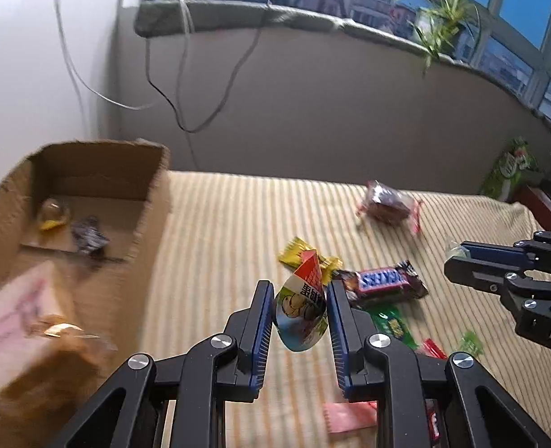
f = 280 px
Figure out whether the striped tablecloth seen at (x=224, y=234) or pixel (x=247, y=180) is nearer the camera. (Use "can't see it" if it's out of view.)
The striped tablecloth seen at (x=224, y=234), I think.

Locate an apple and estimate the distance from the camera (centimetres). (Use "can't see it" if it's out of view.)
can't see it

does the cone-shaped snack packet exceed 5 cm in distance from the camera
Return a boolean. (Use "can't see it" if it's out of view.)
true

